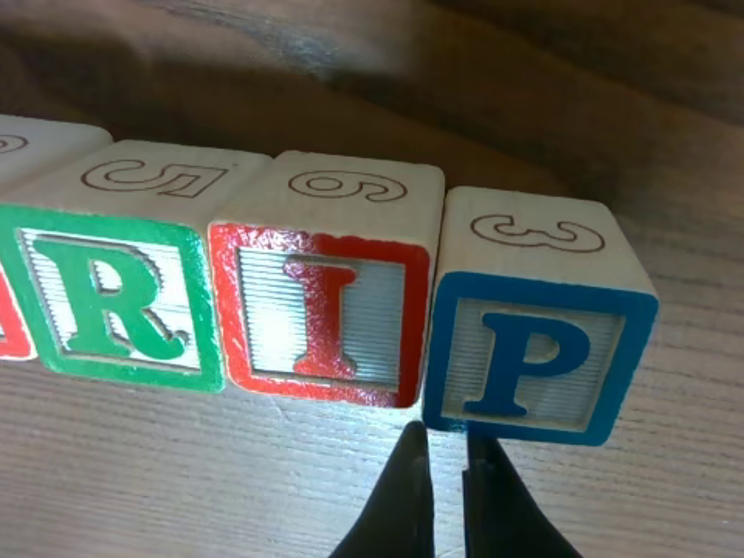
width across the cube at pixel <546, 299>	2.9 centimeters
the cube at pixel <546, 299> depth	6.6 centimeters
